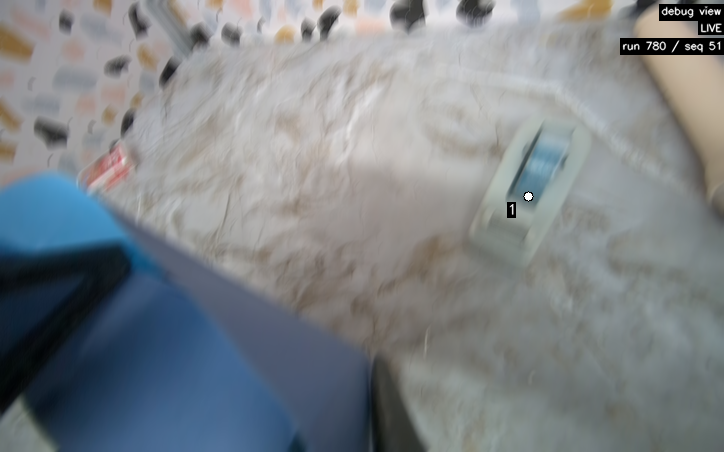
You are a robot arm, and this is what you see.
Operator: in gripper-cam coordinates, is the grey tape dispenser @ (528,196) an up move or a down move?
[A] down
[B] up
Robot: [B] up
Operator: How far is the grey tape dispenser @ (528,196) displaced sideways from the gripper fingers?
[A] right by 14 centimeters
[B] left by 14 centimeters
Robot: [A] right by 14 centimeters
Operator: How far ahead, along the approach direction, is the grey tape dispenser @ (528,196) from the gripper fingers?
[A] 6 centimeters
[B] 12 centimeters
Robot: [B] 12 centimeters
